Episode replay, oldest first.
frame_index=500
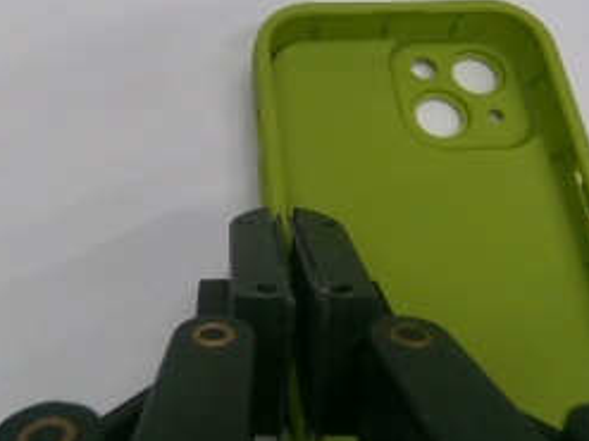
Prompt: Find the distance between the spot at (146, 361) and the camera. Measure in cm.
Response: 10.7 cm

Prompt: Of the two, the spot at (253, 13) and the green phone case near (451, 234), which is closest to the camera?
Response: the green phone case near (451, 234)

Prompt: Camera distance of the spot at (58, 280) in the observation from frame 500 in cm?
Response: 11.1 cm

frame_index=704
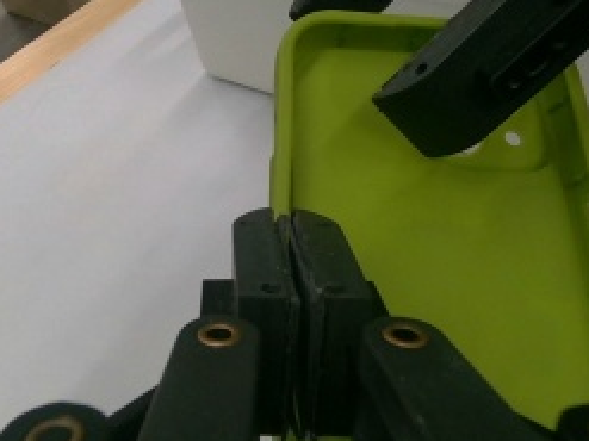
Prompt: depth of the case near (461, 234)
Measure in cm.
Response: 10.9 cm

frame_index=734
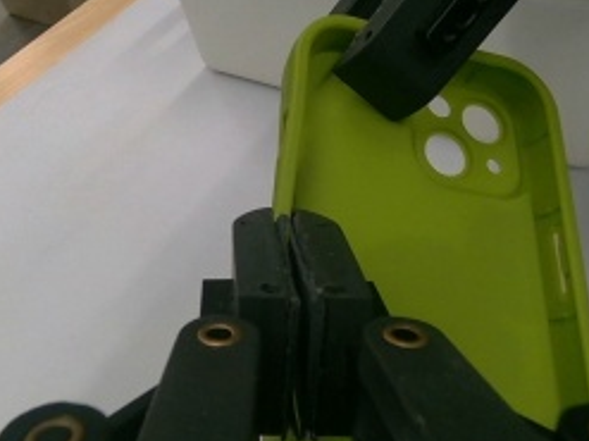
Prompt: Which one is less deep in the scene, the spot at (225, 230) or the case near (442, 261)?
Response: the case near (442, 261)

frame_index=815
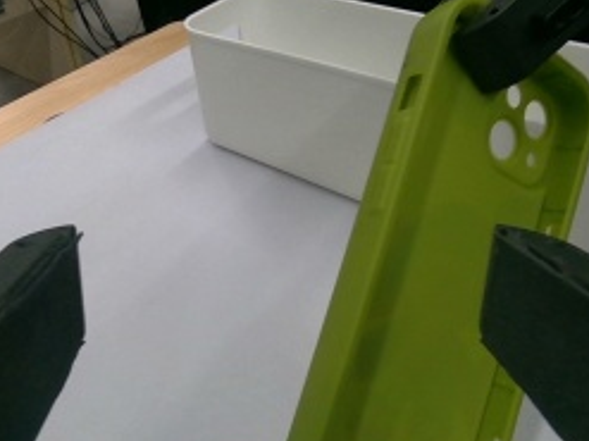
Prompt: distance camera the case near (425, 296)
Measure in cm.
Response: 16.2 cm

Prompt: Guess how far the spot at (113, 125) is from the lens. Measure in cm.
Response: 41.9 cm

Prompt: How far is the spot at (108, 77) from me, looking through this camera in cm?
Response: 51.6 cm

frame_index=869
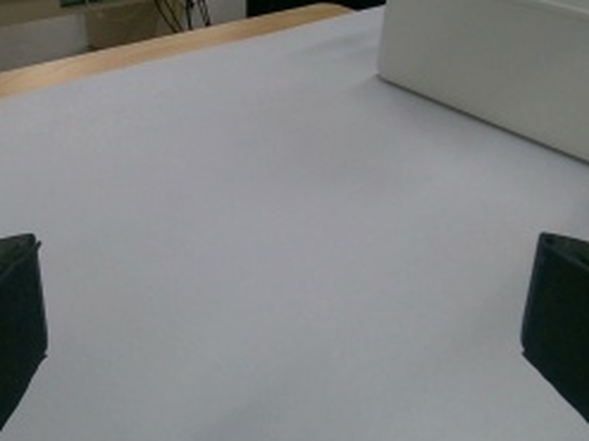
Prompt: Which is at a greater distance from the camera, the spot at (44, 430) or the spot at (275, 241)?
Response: the spot at (275, 241)

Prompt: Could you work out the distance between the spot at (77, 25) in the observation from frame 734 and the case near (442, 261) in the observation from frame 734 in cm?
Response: 49.4 cm

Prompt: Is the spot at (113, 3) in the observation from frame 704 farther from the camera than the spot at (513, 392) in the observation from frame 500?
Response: yes

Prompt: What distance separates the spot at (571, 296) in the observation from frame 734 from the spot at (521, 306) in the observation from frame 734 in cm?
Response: 0.9 cm

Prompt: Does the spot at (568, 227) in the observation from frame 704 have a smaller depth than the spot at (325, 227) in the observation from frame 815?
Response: yes

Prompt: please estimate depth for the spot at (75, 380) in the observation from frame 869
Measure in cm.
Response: 19.2 cm

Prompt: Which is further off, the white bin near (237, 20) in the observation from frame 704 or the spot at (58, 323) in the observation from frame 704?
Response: the white bin near (237, 20) in the observation from frame 704

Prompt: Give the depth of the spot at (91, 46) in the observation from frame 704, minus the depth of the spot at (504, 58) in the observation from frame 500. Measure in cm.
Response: 29.2 cm

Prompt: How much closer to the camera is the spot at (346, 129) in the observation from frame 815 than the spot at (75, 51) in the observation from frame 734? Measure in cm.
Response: 10.9 cm

